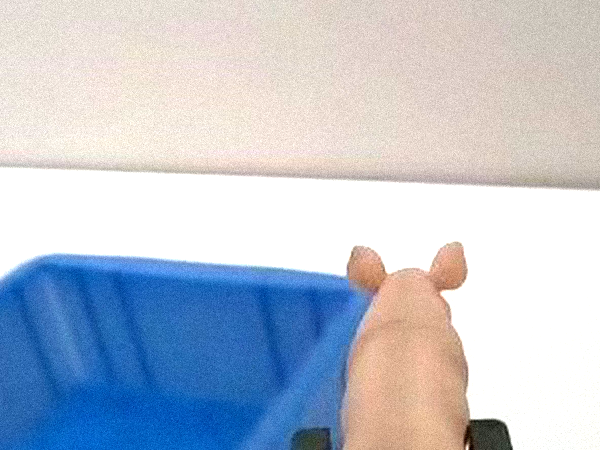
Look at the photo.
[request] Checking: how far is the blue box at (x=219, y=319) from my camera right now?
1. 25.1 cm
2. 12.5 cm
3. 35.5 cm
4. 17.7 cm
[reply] 3.
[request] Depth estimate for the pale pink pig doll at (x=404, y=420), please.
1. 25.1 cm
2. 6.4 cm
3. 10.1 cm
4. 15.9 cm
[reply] 4.
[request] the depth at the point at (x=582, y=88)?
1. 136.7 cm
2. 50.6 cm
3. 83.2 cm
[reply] 2.
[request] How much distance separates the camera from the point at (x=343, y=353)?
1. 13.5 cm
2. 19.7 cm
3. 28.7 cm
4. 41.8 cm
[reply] 3.
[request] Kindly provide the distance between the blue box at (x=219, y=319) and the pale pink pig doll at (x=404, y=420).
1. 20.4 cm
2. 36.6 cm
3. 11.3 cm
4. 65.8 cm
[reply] 1.
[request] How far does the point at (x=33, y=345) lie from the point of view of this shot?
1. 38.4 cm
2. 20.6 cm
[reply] 1.
